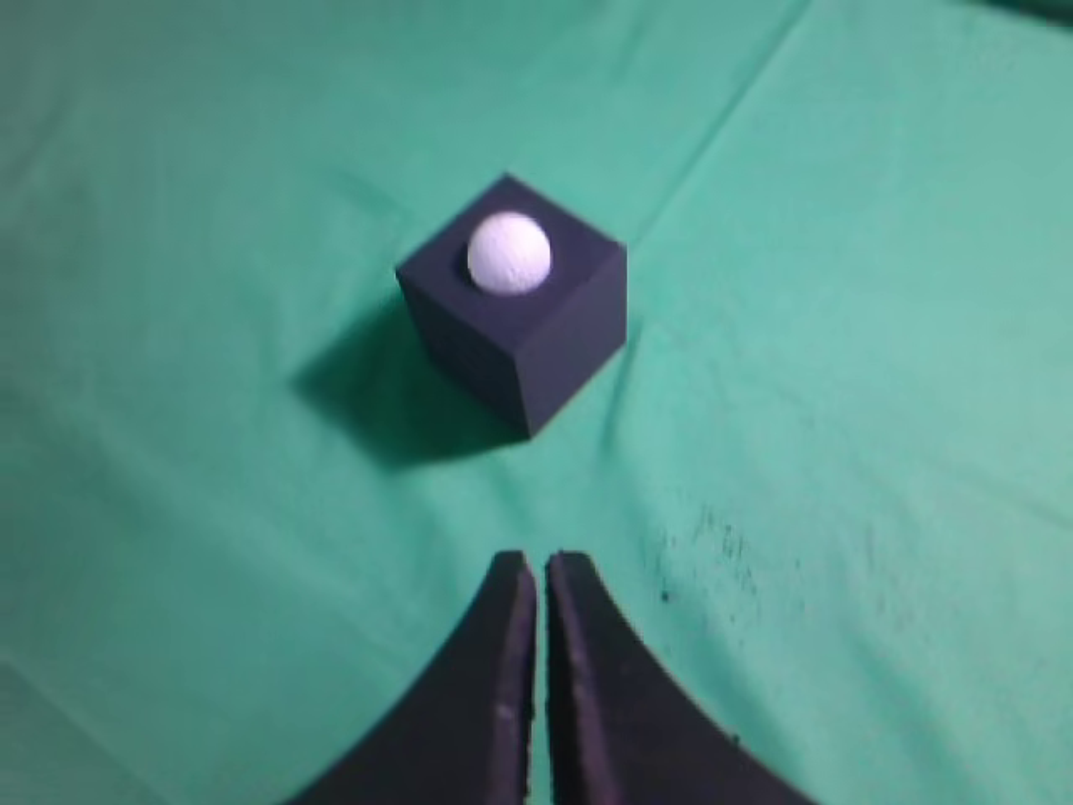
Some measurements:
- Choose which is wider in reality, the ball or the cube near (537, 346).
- The cube.
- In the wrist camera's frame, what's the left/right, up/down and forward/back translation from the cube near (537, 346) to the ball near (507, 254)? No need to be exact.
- Left: 1 cm; up: 4 cm; back: 0 cm.
